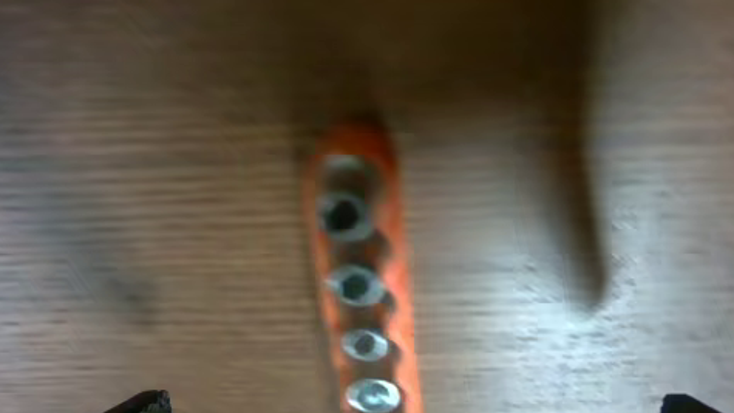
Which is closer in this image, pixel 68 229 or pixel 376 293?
pixel 376 293

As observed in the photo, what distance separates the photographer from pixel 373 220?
7.8cm

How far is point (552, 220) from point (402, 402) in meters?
0.046

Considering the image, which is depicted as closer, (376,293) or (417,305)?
(376,293)

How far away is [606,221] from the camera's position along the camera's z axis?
9.5 cm

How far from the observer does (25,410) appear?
5.07 inches

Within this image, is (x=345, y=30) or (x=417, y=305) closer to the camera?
(x=345, y=30)

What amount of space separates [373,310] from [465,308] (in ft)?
0.102

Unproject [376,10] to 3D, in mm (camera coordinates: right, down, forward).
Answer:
(2, -31, 81)

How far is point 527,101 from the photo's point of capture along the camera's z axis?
0.281 ft

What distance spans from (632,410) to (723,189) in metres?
0.062

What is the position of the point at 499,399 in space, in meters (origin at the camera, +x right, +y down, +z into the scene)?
(0.033, 0.048, 0.119)

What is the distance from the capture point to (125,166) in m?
0.096

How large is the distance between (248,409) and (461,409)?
53 mm

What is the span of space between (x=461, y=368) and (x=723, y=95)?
77 millimetres

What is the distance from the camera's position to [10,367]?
0.122 metres

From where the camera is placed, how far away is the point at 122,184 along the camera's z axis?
0.321ft

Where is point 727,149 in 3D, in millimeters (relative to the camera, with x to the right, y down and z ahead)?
(66, -11, 87)

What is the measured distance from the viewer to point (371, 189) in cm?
7.8

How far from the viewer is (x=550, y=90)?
0.278ft

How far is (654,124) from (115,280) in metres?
0.110
